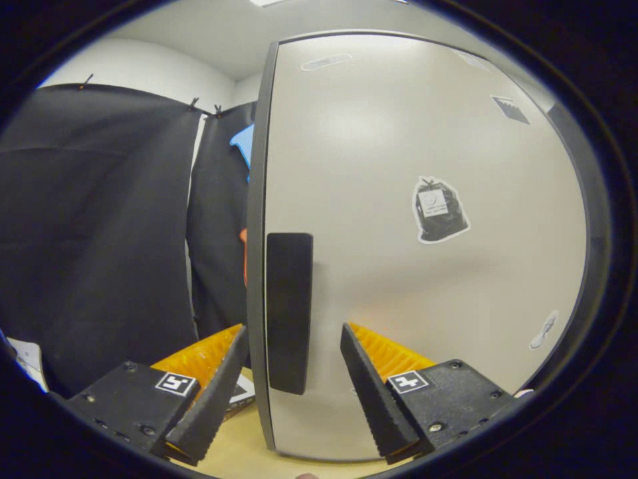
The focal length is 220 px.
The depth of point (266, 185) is 208 mm.
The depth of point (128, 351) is 414 mm.
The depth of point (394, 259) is 163 mm.
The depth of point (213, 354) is 94 mm.
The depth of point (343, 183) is 180 mm.
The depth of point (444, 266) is 148 mm.
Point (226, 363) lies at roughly 88 mm from the camera.
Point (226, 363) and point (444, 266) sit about 168 mm from each other.
